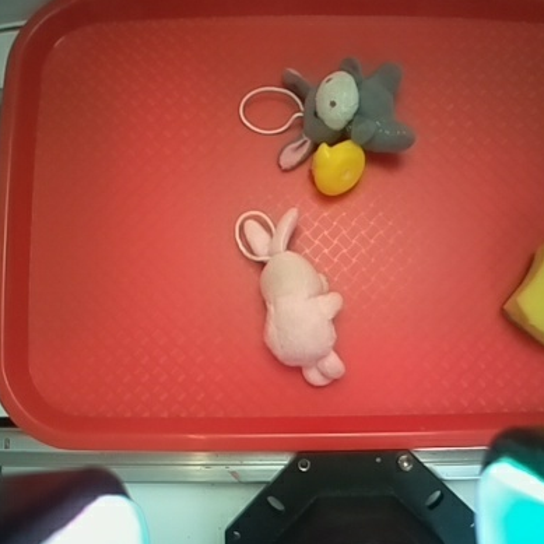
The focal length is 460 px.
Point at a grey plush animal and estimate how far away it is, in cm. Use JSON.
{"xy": [354, 105], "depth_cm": 25.4}
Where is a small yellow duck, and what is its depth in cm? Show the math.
Location: (336, 168)
Edges: (311, 174), (366, 163)
Size in pixels = √((366 − 311)² + (174 − 163)²) = 56 px
Actual size ≈ 3.3 cm
Distance = focal length × actual size / size in pixels = 460 × 3.3 / 56 = 27.1 cm
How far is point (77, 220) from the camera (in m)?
0.284
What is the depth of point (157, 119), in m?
0.287
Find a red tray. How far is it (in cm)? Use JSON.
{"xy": [116, 272], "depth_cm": 28.2}
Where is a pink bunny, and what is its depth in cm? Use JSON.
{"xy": [294, 302], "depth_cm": 25.3}
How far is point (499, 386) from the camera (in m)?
0.283
